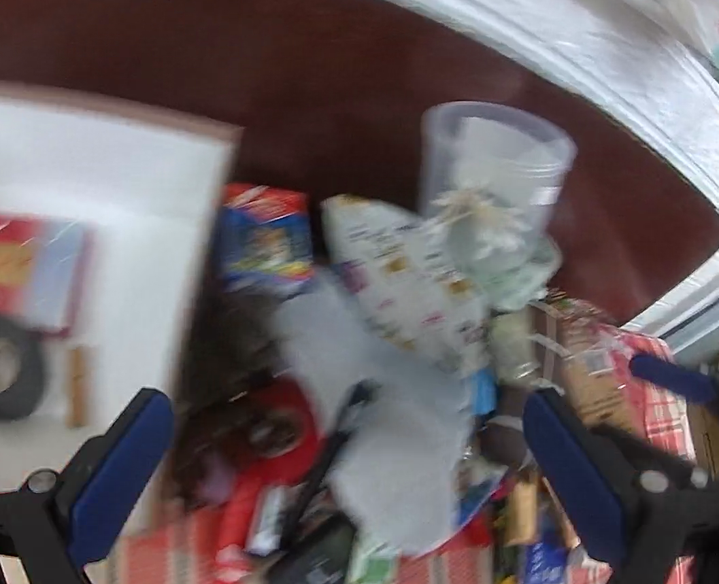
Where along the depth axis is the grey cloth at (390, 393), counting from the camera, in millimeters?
Roughly 274 millimetres from the viewpoint.
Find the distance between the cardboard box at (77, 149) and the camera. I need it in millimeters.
262 millimetres from the camera.
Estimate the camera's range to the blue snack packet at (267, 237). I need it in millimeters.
Estimated at 299 millimetres.
